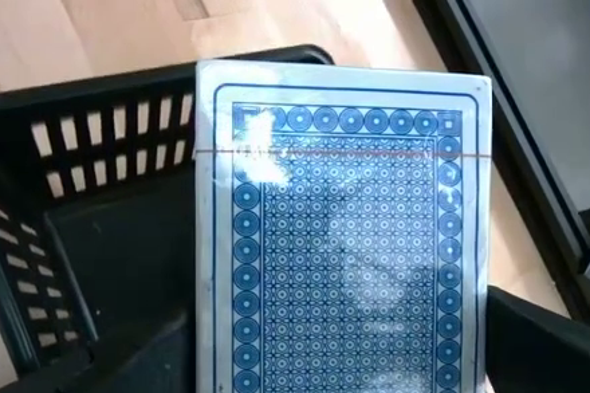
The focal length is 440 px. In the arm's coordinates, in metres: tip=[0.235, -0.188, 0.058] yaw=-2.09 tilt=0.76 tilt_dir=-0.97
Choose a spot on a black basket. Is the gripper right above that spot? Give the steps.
Black basket: pixel (83, 242)
Spot straight below the gripper: (347, 311)
Error right in the picture ~ -0.068 m
Error up in the picture ~ 0.030 m
Picture right, in the arm's axes = (cos(yaw), sin(yaw)) = (cos(-2.09), sin(-2.09)) = (-0.496, -0.868)
Picture up, in the arm's axes = (-sin(yaw), cos(yaw)) = (0.868, -0.496)
Move = error right * picture right + error up * picture up = -0.068 * (-0.496, -0.868) + 0.030 * (0.868, -0.496) = (0.060, 0.044) m
Target = tip + move = (0.235, -0.188) + (0.060, 0.044) = (0.295, -0.144) m
Length of the move = sqrt(0.060**2 + 0.044**2) = 0.074 m
Lined up (within 0.02 m)? 0.074 >= 0.02, so no
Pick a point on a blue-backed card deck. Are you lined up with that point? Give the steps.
Blue-backed card deck: pixel (339, 255)
Spot straight below the gripper: (347, 311)
Error right in the picture ~ -0.008 m
Error up in the picture ~ 0.010 m
Picture right, in the arm's axes = (cos(yaw), sin(yaw)) = (cos(-2.09), sin(-2.09)) = (-0.496, -0.868)
Picture up, in the arm's axes = (-sin(yaw), cos(yaw)) = (0.868, -0.496)
Move = error right * picture right + error up * picture up = -0.008 * (-0.496, -0.868) + 0.010 * (0.868, -0.496) = (0.013, 0.002) m
Target = tip + move = (0.235, -0.188) + (0.013, 0.002) = (0.248, -0.186) m
Length of the move = sqrt(0.013**2 + 0.002**2) = 0.013 m
Lined up (within 0.02 m)? 0.013 < 0.02, so yes
